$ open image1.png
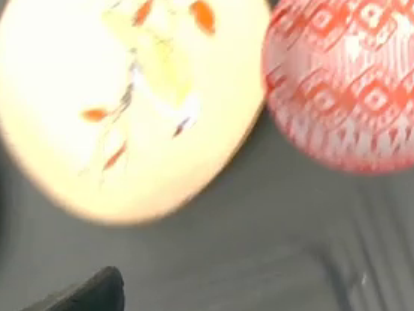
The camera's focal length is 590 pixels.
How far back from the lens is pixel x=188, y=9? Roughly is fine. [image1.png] 39 centimeters
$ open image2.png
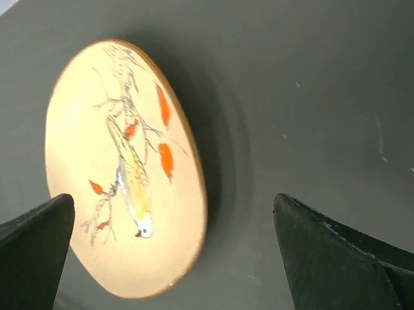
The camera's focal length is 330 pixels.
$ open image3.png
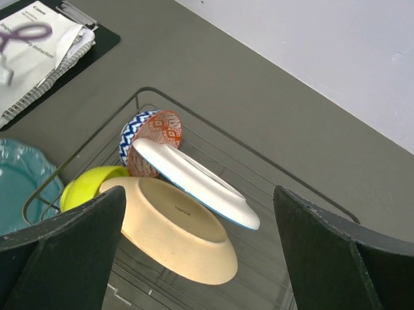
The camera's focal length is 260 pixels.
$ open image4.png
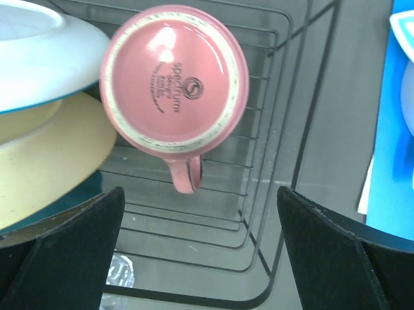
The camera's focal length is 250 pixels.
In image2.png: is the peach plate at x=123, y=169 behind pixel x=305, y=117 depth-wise yes
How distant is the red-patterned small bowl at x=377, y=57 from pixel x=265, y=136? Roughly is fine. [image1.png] 8 centimeters
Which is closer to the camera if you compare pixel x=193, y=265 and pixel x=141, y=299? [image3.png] pixel x=193, y=265
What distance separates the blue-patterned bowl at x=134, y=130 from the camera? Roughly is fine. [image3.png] 35 centimeters
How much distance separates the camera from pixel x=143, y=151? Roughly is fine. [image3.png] 30 centimeters
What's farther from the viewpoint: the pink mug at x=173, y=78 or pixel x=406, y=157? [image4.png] pixel x=406, y=157
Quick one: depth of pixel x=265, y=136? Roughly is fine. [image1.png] 37 centimeters
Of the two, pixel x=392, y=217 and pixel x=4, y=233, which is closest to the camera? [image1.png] pixel x=392, y=217
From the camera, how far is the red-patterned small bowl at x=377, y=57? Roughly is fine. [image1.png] 34 centimeters
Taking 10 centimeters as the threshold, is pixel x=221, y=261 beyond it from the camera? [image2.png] yes
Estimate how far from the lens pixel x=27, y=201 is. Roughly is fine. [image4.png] 14 centimeters
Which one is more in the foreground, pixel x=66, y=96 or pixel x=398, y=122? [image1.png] pixel x=398, y=122
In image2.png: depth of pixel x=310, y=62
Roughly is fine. 18 centimeters
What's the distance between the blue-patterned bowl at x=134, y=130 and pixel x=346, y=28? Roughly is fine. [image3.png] 48 centimeters
